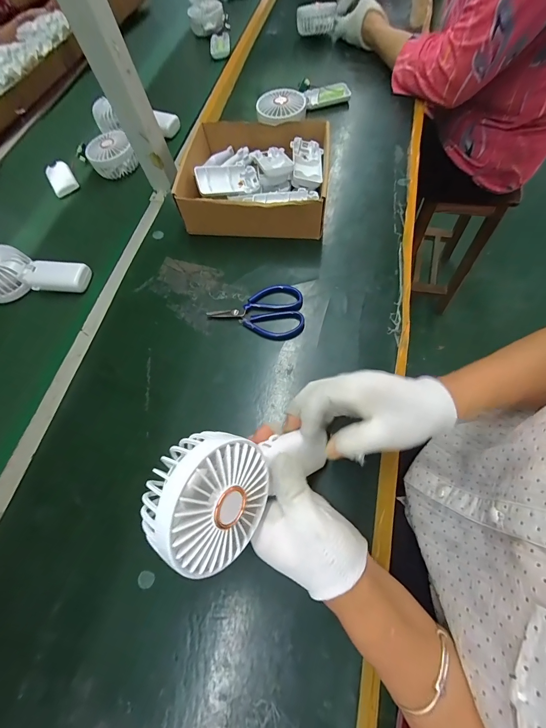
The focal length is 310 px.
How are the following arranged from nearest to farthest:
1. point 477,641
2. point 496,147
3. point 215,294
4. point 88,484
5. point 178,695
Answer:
point 477,641
point 178,695
point 88,484
point 215,294
point 496,147

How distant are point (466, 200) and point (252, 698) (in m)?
1.009

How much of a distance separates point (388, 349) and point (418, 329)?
84.9 centimetres

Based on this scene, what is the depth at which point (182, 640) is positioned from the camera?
0.284 meters

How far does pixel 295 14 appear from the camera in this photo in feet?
2.224

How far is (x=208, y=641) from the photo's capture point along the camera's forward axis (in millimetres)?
283

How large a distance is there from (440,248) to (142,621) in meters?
1.418

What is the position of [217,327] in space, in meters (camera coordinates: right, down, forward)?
(-0.074, -0.048, 0.412)

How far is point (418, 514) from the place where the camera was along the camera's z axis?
0.348 meters

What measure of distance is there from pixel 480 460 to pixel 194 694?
1.120ft

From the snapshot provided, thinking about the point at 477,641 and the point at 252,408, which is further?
the point at 252,408

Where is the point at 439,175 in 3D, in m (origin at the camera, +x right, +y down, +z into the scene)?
(0.404, -0.456, 0.748)

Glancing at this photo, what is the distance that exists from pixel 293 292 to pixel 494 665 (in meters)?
0.391

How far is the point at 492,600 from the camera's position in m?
0.227

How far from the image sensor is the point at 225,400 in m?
0.373

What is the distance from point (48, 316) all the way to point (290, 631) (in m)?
0.594

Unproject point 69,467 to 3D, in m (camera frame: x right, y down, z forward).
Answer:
(-0.235, 0.120, 0.356)

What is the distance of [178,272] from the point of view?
1.490 feet

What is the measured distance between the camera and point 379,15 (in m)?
0.581

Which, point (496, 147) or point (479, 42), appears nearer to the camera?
point (479, 42)

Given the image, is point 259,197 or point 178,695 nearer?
point 178,695

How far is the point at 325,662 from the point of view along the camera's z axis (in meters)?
0.273

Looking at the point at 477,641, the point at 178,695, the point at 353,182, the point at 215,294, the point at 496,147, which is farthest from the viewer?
the point at 496,147
